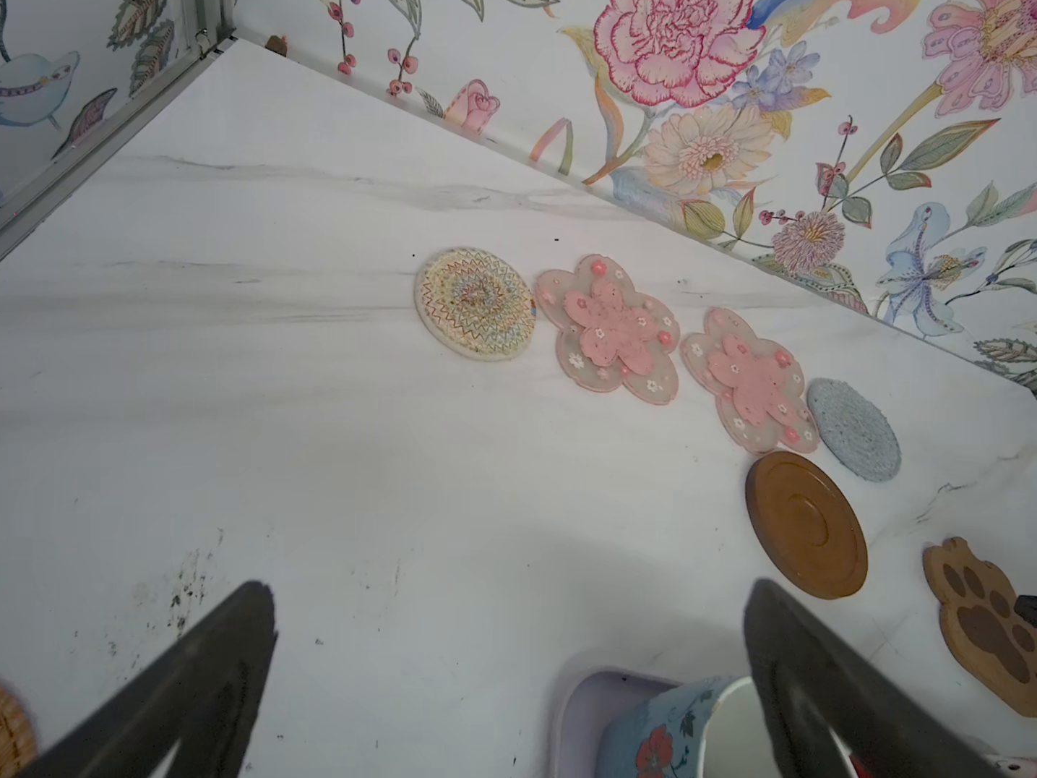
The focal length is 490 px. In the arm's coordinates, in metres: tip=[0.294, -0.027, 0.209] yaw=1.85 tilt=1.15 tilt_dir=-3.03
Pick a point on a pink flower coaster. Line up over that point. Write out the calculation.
Pink flower coaster: pixel (620, 332)
Spot straight below the gripper: (366, 692)
Gap right in the picture ≈ 0.186 m
Gap up in the picture ≈ 0.257 m
Picture right, in the arm's axes = (cos(yaw), sin(yaw)) = (cos(1.85), sin(1.85)) = (-0.276, 0.961)
Picture up, in the arm's axes = (-sin(yaw), cos(yaw)) = (-0.961, -0.276)
Move = gap right × picture right + gap up × picture up = 0.186 × (-0.276, 0.961) + 0.257 × (-0.961, -0.276) = (-0.298, 0.108) m
New position = tip + move = (0.294, -0.027) + (-0.298, 0.108) = (-0.004, 0.081) m
Distance to move = √((-0.298)² + 0.108²) = 0.317 m
Already lined up (within 0.02 m)? 0.317 ≥ 0.02, so no
